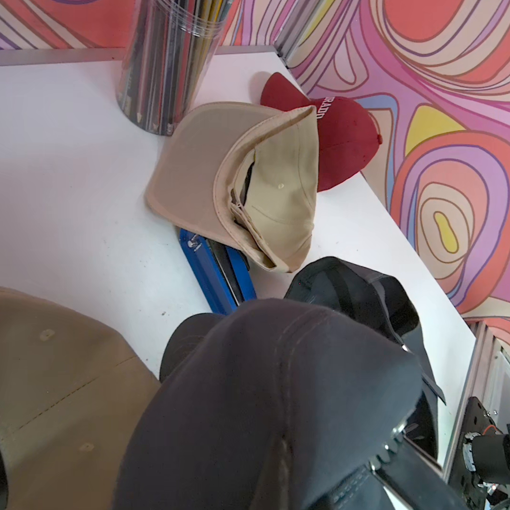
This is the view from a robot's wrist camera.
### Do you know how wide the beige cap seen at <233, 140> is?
22.1 cm

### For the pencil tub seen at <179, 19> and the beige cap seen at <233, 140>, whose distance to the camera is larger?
The beige cap

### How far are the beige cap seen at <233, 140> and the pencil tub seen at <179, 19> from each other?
12.1 cm

